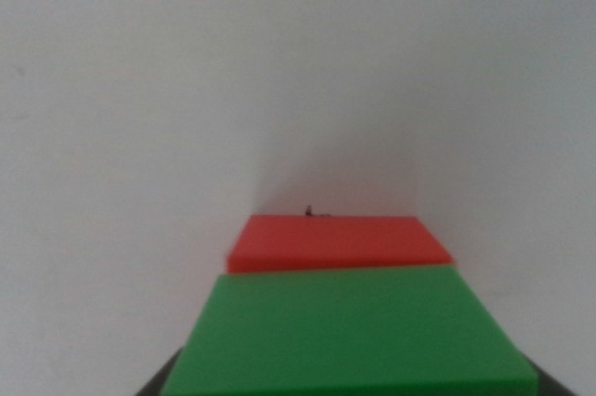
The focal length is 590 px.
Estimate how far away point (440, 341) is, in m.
0.107
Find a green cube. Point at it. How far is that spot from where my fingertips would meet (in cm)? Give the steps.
Where the fingertips would meet: at (348, 391), depth: about 11.9 cm
Green cube: at (351, 369), depth: about 9.5 cm
Forward = object depth - fingertip depth = 9.5 - 11.9 = -2.4 cm
Right of the fingertips: about 0.0 cm
Down from the fingertips: about -1.0 cm
Total distance = sqrt(forward^2 + right^2 + down^2) = sqrt((-2.4)^2 + 0.0^2 + (-1.0)^2) = 2.6 cm
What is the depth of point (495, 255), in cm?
17.9
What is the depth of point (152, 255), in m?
0.171
